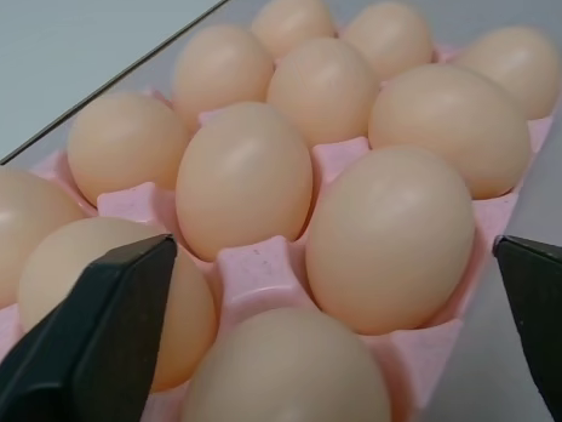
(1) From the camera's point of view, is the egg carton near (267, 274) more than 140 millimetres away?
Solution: No
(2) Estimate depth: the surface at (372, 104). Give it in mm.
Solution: 149
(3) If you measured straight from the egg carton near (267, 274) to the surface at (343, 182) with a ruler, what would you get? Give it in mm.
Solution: 28
